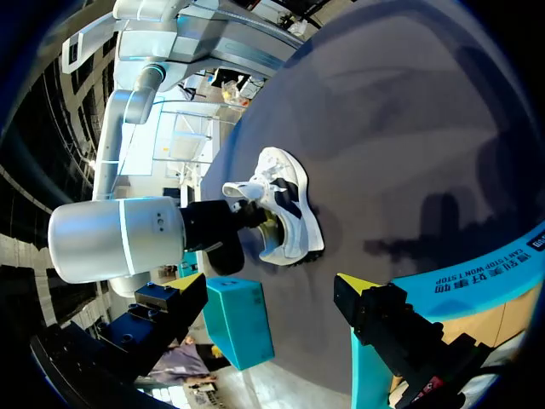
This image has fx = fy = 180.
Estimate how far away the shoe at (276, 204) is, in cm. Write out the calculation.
True size ≈ 20.9 cm
Edges: (256, 168), (306, 256)
Apparent size = sqrt((306 - 256)^2 + (256 - 168)^2) = 101 px
Depth = focal length * true size / apparent size = 180 * 20.9 / 101 = 37.2 cm
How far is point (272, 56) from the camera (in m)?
0.632
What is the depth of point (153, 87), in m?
0.468
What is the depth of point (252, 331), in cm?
47.0
